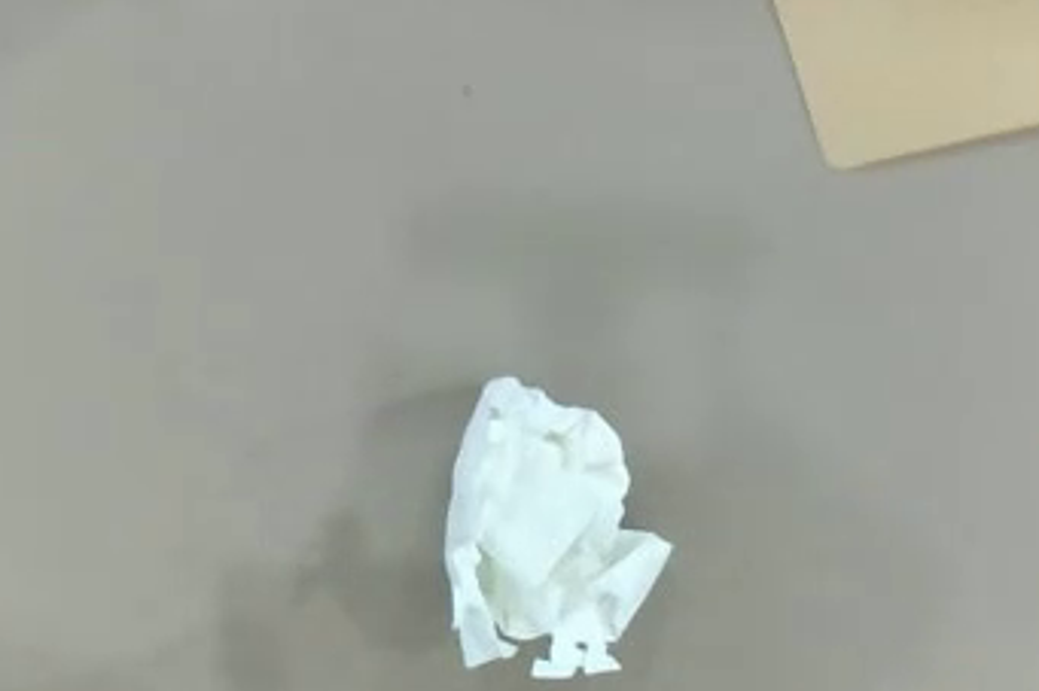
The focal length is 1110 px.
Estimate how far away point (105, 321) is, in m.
0.257
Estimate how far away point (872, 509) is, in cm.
26.0
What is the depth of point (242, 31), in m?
0.258
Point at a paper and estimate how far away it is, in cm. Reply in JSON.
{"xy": [543, 561], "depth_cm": 22.1}
